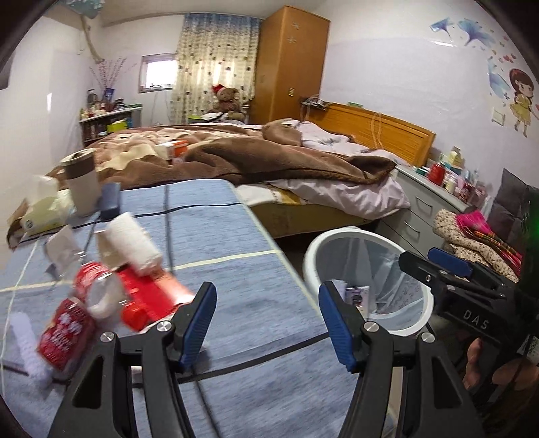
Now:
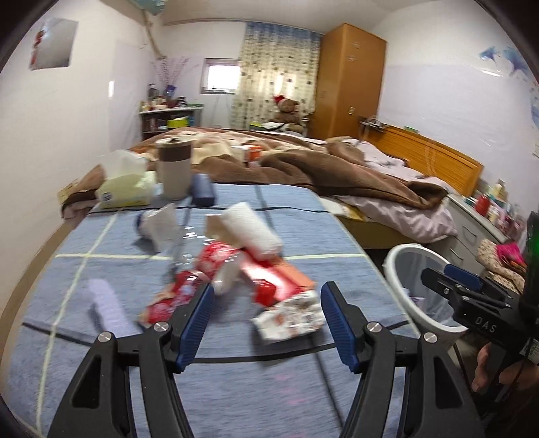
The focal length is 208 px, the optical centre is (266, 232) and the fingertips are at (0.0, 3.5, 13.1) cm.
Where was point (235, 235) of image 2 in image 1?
[118, 250]
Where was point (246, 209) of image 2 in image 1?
[128, 219]
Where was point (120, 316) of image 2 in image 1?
[30, 345]
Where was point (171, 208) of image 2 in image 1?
[68, 229]
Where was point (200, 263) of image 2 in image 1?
[75, 289]
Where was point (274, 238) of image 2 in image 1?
[153, 249]
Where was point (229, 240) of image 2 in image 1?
[115, 257]
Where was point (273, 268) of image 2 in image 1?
[154, 283]
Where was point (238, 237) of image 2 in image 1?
[121, 253]
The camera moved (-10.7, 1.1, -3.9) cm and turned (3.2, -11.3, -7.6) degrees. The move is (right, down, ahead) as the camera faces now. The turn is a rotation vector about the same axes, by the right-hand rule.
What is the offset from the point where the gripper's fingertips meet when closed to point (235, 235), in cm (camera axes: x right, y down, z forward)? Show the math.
Same point in image 1: (118, 250)
Lens distortion: too large to triangulate
Depth by eye: about 29.4 cm
Right of the camera = (x - centre x) * depth / focal length = (235 - 266) * 29.4 / 208 = -4.4 cm
Down from the camera = (y - centre y) * depth / focal length = (235 - 232) * 29.4 / 208 = 0.4 cm
From the fingertips = (right, down, depth) - fingertips = (-4.4, 0.4, 29.4) - (0.0, 3.5, 13.1) = (-4.4, -3.1, 16.3) cm
Is that point where the fingertips would close? no
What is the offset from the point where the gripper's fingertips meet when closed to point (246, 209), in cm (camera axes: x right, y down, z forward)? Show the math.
Same point in image 1: (128, 219)
Lens distortion: too large to triangulate
Depth by eye: about 31.1 cm
Right of the camera: about -3.0 cm
Down from the camera: about -3.6 cm
From the fingertips = (right, down, depth) - fingertips = (-3.0, -3.6, 31.1) - (0.0, 3.5, 13.1) = (-3.0, -7.1, 18.0) cm
Is that point where the fingertips would close? no
